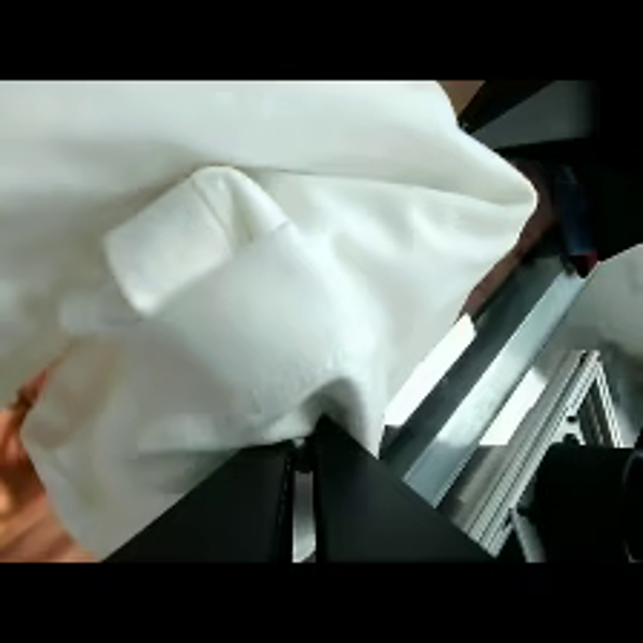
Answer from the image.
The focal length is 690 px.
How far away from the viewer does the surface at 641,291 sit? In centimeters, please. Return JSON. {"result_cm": 88.3}
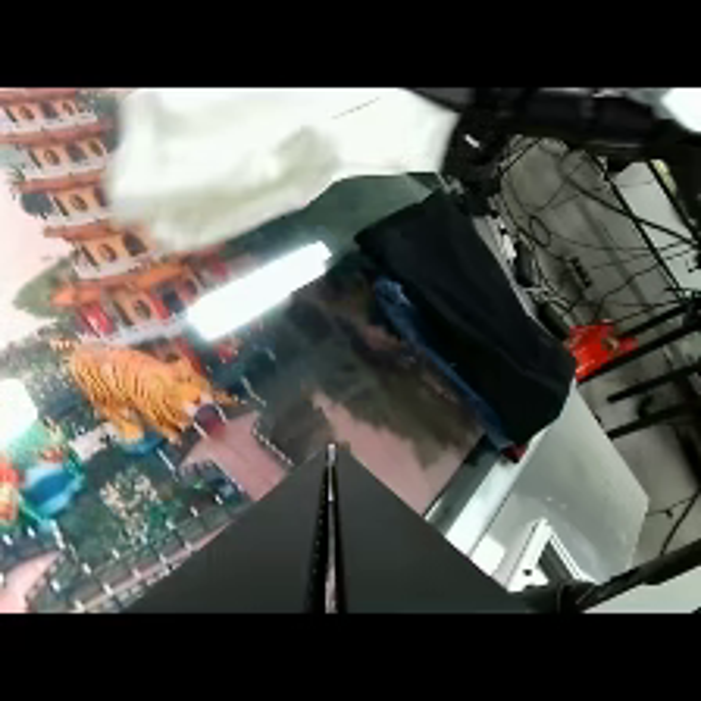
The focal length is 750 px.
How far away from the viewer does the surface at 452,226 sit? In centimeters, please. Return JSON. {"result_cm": 99.0}
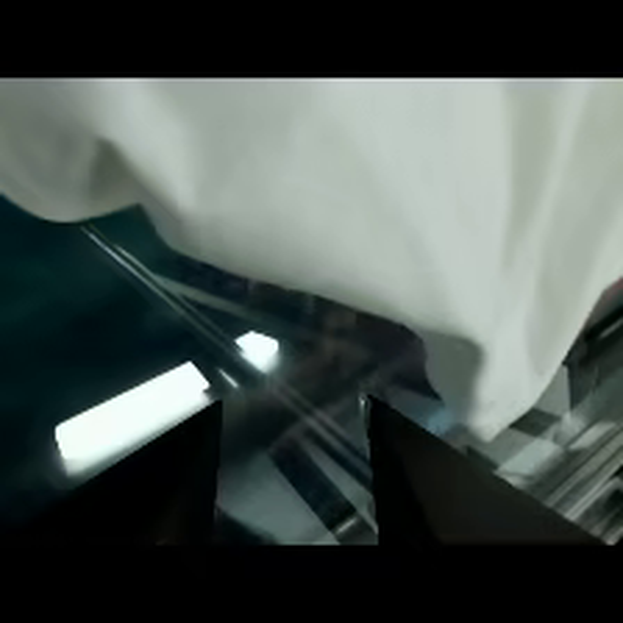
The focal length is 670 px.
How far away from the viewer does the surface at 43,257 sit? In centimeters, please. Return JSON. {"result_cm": 17.1}
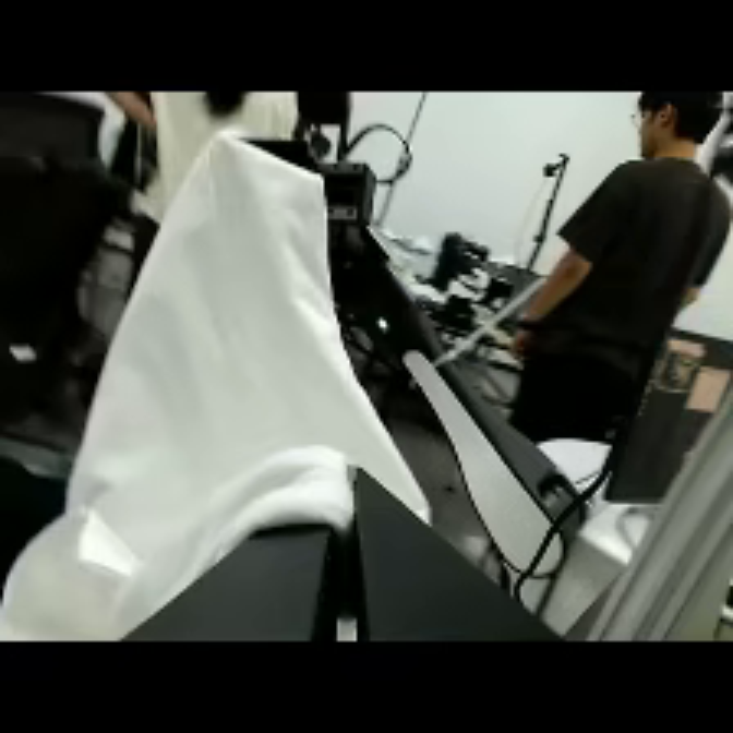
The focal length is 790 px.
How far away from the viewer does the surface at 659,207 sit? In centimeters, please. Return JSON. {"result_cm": 157.4}
